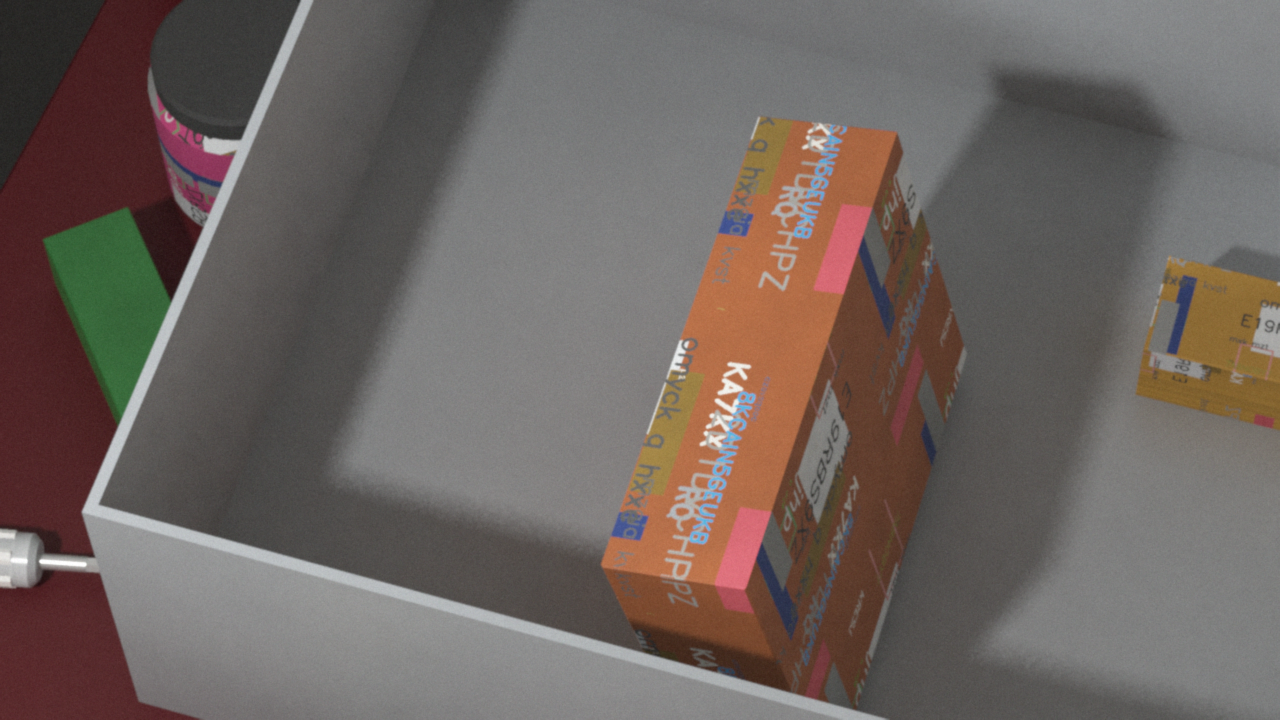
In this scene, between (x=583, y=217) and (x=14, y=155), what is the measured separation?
0.380 meters

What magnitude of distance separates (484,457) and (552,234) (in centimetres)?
11.7

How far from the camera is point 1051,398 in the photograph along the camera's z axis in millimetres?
1735

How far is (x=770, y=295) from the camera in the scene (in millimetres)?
1570

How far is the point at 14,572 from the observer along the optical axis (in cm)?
168.4

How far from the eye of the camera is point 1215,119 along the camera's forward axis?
177.6cm

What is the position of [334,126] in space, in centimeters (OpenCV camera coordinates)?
(-13.3, -10.1, 172.8)

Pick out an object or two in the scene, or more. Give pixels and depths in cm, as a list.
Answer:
- box [793, 421]: 153.5 cm

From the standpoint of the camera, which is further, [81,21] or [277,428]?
[81,21]

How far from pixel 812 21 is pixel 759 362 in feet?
0.979

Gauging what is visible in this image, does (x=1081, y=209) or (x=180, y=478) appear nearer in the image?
(x=180, y=478)

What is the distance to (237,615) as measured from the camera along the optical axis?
1.565 meters

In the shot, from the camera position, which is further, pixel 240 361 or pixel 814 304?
pixel 240 361

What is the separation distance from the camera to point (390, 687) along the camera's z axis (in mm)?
1580

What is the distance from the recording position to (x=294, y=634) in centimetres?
156.4

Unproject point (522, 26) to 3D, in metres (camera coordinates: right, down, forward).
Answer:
(-0.054, -0.154, 1.839)

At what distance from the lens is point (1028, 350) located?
5.731ft

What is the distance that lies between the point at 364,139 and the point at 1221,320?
0.389m
